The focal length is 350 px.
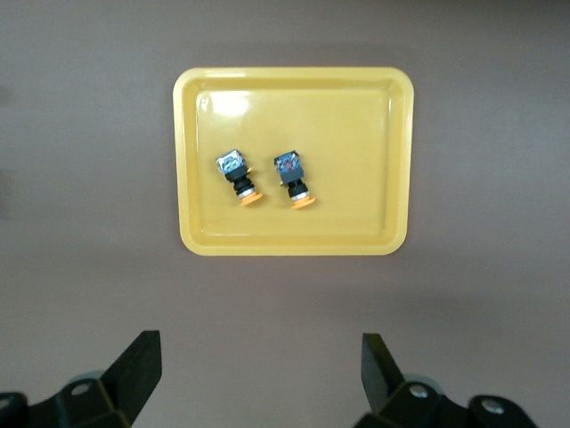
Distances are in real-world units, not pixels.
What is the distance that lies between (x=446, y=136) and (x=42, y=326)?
2.321ft

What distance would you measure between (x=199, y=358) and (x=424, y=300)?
0.378 metres

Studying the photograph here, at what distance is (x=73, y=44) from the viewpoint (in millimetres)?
492

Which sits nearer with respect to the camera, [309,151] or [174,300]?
[309,151]

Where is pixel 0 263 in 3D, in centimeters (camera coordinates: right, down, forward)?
(-45.7, 7.7, 54.4)

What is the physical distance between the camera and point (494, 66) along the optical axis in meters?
0.492

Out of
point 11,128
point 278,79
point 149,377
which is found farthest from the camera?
point 11,128

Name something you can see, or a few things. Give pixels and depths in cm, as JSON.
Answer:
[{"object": "yellow tray", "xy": [293, 246], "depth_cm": 51.2}]

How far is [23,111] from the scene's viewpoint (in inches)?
19.94

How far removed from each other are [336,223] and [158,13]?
0.396 metres

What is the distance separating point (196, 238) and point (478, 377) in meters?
0.514

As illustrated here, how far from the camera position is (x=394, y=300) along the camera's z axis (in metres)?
0.548

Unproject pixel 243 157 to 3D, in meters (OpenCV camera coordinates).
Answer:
(-0.064, -0.085, 0.506)

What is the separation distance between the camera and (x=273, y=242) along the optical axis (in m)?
0.521

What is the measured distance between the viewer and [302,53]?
49.2 cm

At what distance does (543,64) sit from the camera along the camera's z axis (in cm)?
49.1

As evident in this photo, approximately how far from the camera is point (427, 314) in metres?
0.551

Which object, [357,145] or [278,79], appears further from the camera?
[357,145]
